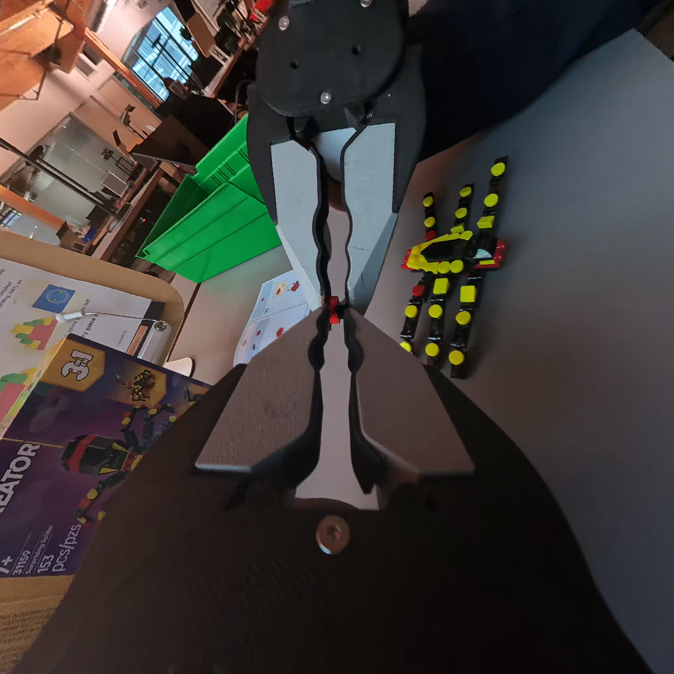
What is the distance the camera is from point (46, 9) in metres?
4.43

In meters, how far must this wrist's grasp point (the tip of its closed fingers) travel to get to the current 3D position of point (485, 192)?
0.16

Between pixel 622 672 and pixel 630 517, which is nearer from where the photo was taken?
pixel 622 672

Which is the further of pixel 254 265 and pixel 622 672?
pixel 254 265

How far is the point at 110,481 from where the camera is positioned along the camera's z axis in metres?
0.20

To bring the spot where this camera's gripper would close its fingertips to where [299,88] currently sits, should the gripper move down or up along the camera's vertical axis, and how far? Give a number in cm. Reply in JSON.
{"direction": "up", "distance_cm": 10.7}

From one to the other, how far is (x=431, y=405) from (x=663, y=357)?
4.57 inches

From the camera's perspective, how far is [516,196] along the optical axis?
0.20 meters

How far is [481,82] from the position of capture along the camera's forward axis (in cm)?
20.7

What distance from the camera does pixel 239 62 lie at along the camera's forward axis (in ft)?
9.54

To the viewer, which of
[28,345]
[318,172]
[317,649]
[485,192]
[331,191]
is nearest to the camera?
[317,649]

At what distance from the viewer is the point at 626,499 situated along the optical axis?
0.349ft

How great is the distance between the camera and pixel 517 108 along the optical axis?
226 mm

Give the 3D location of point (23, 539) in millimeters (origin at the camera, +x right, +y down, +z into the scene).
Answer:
(-185, 119, 167)

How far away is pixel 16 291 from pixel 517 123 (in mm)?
488

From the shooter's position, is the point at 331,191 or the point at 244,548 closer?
the point at 244,548

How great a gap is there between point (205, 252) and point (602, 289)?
45.6 cm

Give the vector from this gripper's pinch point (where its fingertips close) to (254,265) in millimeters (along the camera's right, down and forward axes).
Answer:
(-121, -90, 264)

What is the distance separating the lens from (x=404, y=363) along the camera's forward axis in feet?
0.31

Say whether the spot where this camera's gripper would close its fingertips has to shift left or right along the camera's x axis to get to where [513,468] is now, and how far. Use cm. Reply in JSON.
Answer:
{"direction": "right", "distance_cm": 4.0}

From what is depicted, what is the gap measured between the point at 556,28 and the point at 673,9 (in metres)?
1.39

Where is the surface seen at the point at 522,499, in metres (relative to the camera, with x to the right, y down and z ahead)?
(0.038, 0.034, 0.059)

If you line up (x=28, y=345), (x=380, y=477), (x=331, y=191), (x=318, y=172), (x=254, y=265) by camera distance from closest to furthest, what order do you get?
(x=380, y=477) → (x=318, y=172) → (x=331, y=191) → (x=28, y=345) → (x=254, y=265)

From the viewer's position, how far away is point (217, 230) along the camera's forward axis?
0.38m

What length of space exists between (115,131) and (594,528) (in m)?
7.32

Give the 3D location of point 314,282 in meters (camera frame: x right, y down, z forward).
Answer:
(-0.012, -0.029, 0.152)

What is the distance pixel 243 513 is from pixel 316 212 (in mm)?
136
